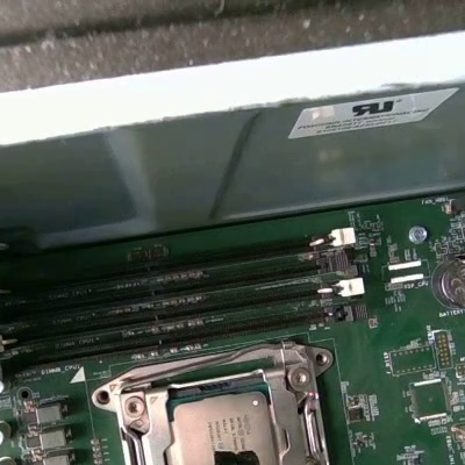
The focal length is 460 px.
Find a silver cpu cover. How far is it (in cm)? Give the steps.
Position in the image: (263, 409)
Opposite edges: (126, 458), (323, 425)
Span in pixels = √((323 - 126)² + (458 - 425)²) = 200 px
Real span ≈ 8.3 cm
Depth = focal length · real span / span in pixels = 460 · 8.3 / 200 = 19.1 cm
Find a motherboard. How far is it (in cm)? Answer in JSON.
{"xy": [30, 394], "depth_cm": 19.1}
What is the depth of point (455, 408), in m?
0.20
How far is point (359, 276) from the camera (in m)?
0.20
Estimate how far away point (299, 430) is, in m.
0.19
